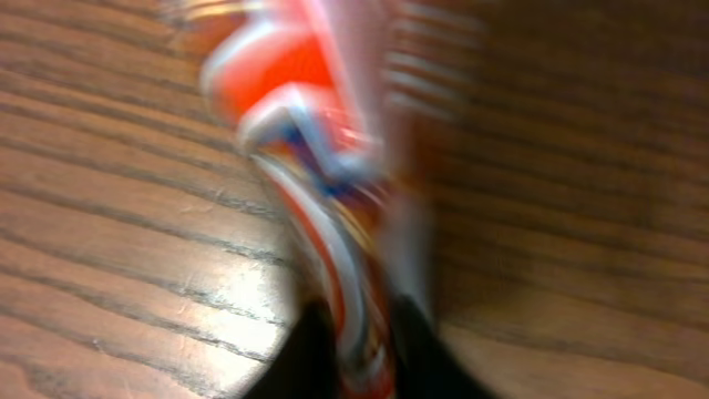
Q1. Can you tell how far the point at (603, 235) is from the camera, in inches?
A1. About 3.7 in.

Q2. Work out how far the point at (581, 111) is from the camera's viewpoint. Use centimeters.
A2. Approximately 8.8 cm.

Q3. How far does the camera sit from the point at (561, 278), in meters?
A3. Approximately 0.095 m.

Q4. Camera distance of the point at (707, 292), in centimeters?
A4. Around 9.5 cm.

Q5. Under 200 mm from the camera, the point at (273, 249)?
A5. Yes

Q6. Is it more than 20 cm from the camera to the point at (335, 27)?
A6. No

